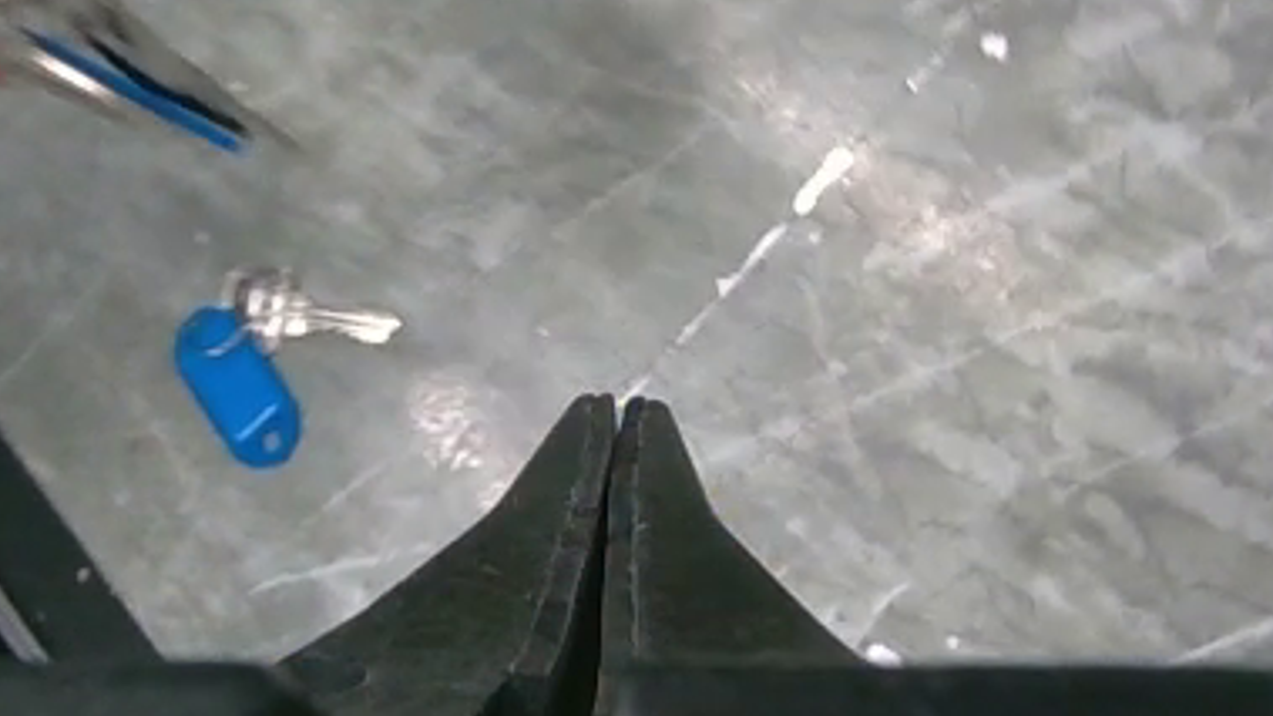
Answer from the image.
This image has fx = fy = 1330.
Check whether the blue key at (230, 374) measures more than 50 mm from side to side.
No.
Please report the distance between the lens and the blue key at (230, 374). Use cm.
34.9
